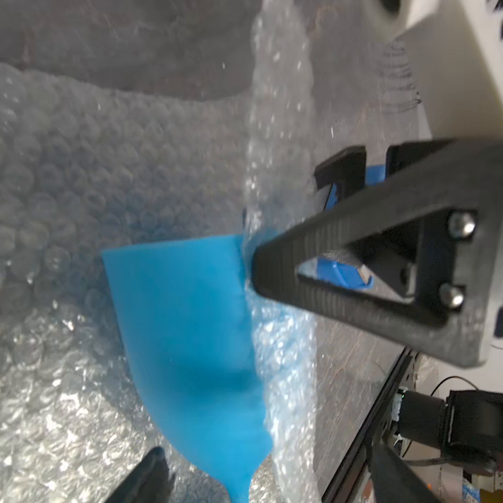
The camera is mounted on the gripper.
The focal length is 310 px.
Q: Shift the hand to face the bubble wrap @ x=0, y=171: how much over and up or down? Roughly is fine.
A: left by 10 cm, up by 7 cm
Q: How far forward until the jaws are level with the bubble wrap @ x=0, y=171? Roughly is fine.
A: about 5 cm
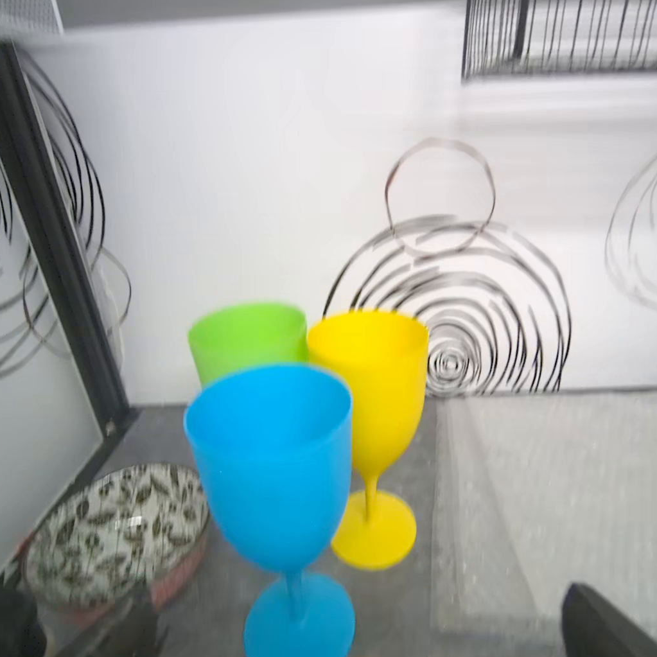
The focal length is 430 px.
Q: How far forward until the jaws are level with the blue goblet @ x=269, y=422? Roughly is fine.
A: about 15 cm
